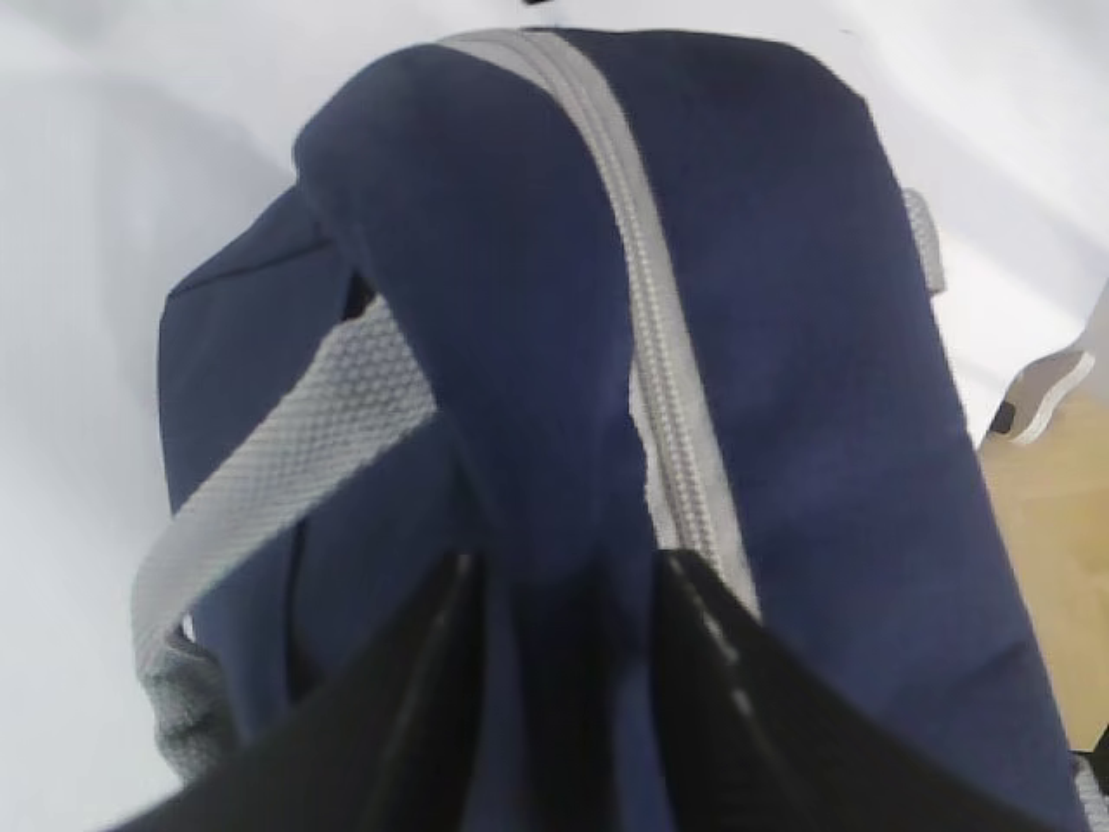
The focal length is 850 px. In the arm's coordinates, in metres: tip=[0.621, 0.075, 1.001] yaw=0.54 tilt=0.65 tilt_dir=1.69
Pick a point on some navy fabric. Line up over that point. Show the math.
Navy fabric: at (565, 581)
Going straight down, the gripper lands at: (573, 639)
Offset right in the image ≈ -0.003 m
Offset up in the image ≈ 0.008 m
Image right, in the arm's axes = (cos(yaw), sin(yaw)) = (cos(0.54), sin(0.54)) = (0.858, 0.514)
Image up, in the arm's axes = (-sin(yaw), cos(yaw)) = (-0.514, 0.858)
Move = offset right × image right + offset up × image up = -0.003 × (0.858, 0.514) + 0.008 × (-0.514, 0.858) = (-0.007, 0.005) m
Goal = tip + move = (0.621, 0.075) + (-0.007, 0.005) = (0.614, 0.080) m
Distance to move = √((-0.007)² + 0.005²) = 0.009 m
Lined up before the move (within 0.02 m)? 0.009 < 0.02, so yes
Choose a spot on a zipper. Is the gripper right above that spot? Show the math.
Zipper: at (666, 382)
Going straight down, the gripper lands at: (573, 639)
Offset right in the image ≈ 0.013 m
Offset up in the image ≈ 0.037 m
Image right, in the arm's axes = (cos(yaw), sin(yaw)) = (cos(0.54), sin(0.54)) = (0.858, 0.514)
Image up, in the arm's axes = (-sin(yaw), cos(yaw)) = (-0.514, 0.858)
Move = offset right × image right + offset up × image up = 0.013 × (0.858, 0.514) + 0.037 × (-0.514, 0.858) = (-0.008, 0.038) m
Goal = tip + move = (0.621, 0.075) + (-0.008, 0.038) = (0.613, 0.113) m
Distance to move = √((-0.008)² + 0.038²) = 0.039 m
Lined up (within 0.02 m)? 0.039 ≥ 0.02, so no
